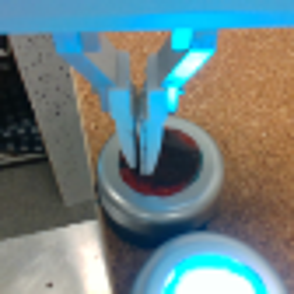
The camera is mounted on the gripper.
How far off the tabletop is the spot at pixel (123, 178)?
1.6 inches
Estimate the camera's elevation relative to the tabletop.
7.7 inches
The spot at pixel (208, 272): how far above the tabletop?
1.7 inches
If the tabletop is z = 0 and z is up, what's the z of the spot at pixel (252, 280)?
1.7 inches
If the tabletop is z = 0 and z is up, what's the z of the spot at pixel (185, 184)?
1.6 inches
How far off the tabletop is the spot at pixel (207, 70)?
0.0 inches
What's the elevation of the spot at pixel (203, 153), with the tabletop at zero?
1.5 inches
